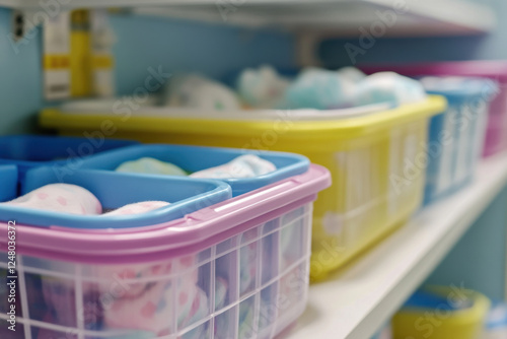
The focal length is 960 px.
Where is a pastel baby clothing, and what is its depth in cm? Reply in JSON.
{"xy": [238, 168], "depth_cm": 68.2}
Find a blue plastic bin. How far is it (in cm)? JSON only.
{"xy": [203, 162], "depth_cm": 75.1}
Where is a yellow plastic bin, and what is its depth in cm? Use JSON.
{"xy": [319, 136], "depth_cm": 75.7}
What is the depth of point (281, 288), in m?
0.664
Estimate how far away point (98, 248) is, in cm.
53.4
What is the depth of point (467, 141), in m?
1.122
